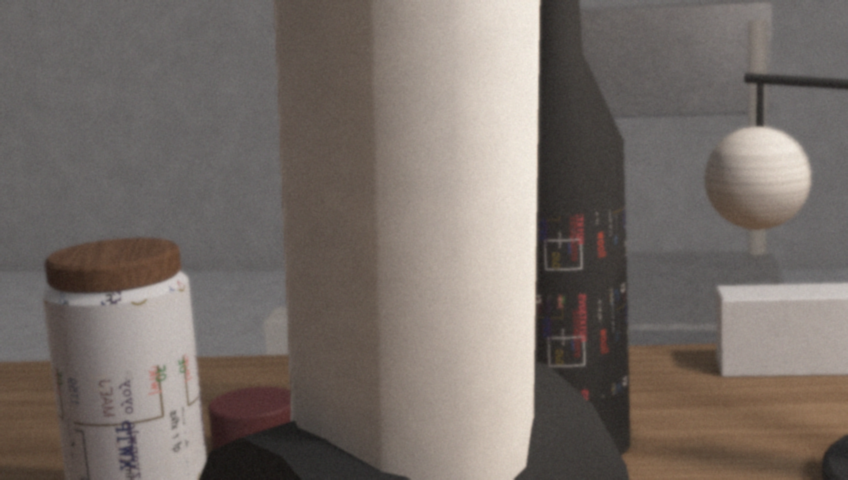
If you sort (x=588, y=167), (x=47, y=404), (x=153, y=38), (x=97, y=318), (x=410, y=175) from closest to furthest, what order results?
(x=410, y=175)
(x=97, y=318)
(x=588, y=167)
(x=47, y=404)
(x=153, y=38)

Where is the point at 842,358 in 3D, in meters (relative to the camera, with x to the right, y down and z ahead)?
(0.287, 0.081, 0.841)

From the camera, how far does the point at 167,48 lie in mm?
3903

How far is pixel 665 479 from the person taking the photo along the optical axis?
0.692 metres

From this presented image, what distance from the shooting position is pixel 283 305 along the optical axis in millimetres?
3559

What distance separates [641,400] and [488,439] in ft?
1.536

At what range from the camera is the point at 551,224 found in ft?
2.254

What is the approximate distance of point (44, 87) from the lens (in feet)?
13.205

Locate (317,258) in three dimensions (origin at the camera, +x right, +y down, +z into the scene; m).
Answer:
(-0.031, 0.005, 0.358)

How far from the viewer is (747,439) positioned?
29.23 inches

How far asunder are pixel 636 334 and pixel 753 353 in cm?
73.0

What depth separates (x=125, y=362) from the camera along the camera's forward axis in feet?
2.106

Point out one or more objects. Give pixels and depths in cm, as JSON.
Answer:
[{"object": "ball", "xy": [757, 178], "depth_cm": 64.6}]

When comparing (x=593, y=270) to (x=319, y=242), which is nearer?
(x=319, y=242)

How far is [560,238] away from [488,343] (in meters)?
0.332

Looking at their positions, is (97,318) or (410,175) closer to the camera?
(410,175)

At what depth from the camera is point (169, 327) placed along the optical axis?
654 mm

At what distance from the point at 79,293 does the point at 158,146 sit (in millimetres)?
3430
